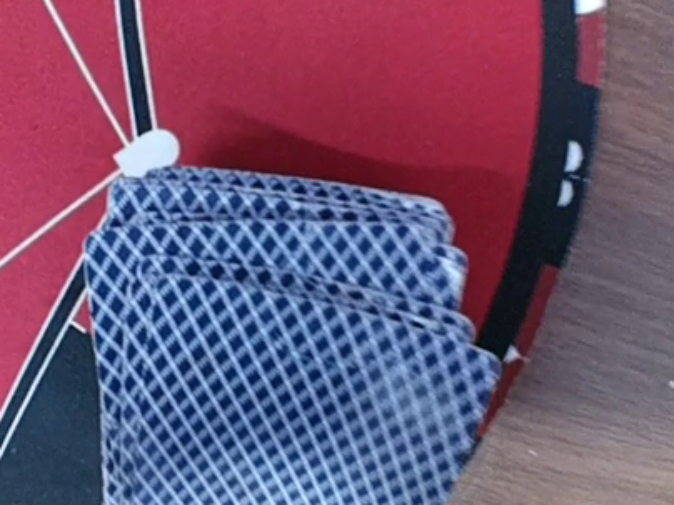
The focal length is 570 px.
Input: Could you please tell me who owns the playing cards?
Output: I'm sorry, but the photo can't show who owns the cards.
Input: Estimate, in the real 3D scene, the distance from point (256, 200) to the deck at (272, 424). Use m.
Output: 0.040
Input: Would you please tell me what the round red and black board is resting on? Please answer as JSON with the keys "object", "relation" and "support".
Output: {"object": "round red and black board", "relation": "on", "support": "brown wood-grain surface"}
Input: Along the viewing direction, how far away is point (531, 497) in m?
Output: 0.137
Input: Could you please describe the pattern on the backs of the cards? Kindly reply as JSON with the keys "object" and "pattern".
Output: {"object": "playing cards", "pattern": "blue and white crisscross lattice"}
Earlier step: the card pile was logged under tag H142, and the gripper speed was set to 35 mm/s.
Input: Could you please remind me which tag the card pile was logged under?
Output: The card pile was logged under tag H142.
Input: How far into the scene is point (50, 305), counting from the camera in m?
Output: 0.130
